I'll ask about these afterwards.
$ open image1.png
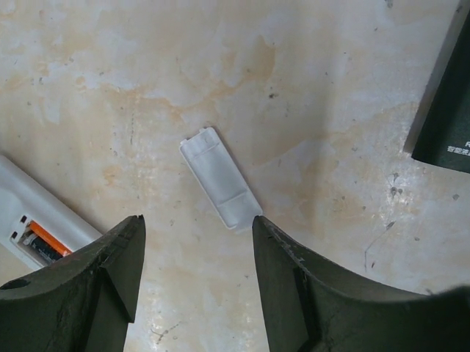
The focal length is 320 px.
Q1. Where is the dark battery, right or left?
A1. Left.

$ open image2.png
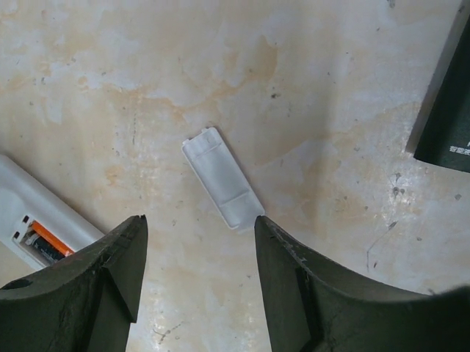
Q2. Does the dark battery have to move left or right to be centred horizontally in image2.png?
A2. Right.

